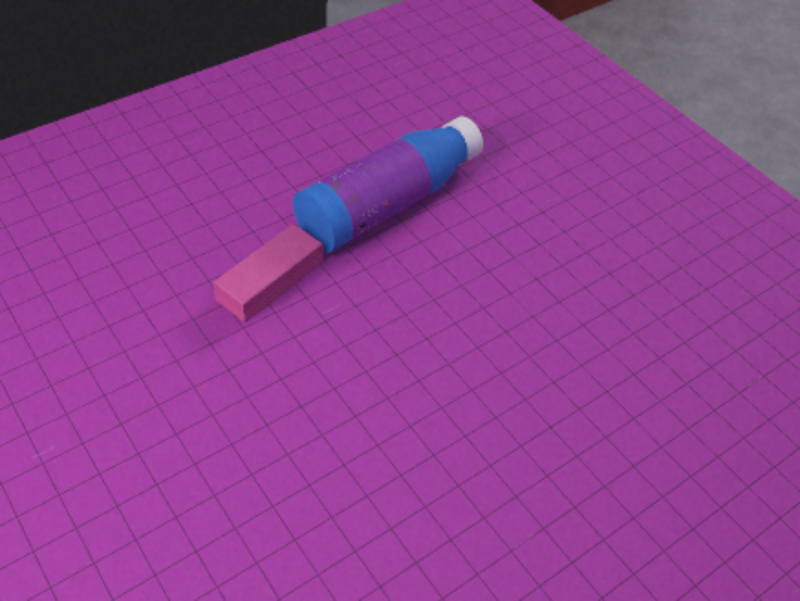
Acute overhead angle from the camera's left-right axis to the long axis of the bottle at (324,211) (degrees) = 41
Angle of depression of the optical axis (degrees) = 50
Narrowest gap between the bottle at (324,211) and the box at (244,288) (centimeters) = 0.4
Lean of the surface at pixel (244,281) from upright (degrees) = 90
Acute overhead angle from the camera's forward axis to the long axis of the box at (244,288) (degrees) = 36
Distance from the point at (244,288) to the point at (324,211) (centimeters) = 6.9
